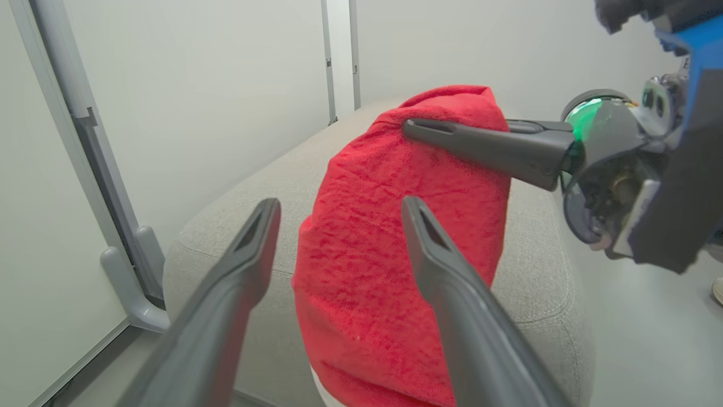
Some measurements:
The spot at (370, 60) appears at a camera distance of 1.343m.
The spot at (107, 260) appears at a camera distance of 0.601m.
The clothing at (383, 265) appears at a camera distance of 0.178m.
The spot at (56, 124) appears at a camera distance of 0.490m.
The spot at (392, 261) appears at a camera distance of 0.178m.
